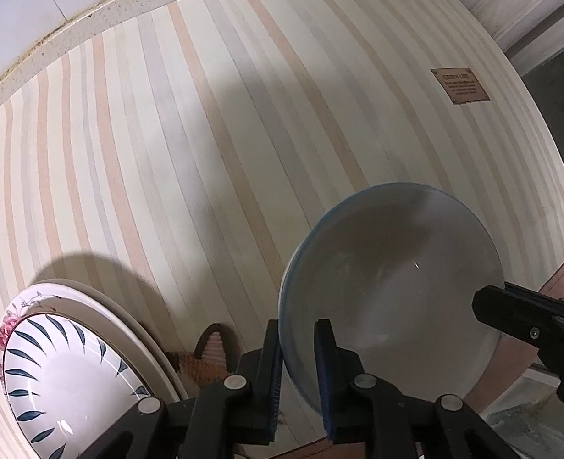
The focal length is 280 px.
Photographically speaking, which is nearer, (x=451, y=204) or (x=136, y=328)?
(x=451, y=204)

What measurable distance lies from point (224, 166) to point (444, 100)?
0.229 metres

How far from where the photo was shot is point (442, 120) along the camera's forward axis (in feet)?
0.765

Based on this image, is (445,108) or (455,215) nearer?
(455,215)

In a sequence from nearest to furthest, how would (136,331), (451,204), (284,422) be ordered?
(451,204), (136,331), (284,422)

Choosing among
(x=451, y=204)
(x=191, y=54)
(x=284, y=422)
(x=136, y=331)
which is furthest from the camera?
(x=191, y=54)

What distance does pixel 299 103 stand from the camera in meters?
0.221

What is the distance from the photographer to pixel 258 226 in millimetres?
205

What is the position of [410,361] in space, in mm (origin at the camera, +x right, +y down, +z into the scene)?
(71, 73, 133)

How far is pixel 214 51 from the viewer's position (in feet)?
0.731

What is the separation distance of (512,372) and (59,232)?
47.7cm

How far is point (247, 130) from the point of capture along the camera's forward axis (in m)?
0.214

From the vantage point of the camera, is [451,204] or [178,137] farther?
[178,137]

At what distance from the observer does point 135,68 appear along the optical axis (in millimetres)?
215

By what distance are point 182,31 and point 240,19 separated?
0.197 feet

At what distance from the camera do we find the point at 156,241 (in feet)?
0.649

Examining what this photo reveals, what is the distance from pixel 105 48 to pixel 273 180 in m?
0.249

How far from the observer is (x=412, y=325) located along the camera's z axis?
5.51 inches

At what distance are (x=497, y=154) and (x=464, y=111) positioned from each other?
2.36 inches

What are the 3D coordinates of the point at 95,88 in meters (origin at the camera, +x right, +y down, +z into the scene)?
(-0.185, -0.144, 0.209)

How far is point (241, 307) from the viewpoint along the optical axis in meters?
0.197

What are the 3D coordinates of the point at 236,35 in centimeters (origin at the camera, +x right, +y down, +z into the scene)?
(-4.7, -19.1, 22.7)

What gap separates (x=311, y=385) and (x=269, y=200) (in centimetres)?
13.6
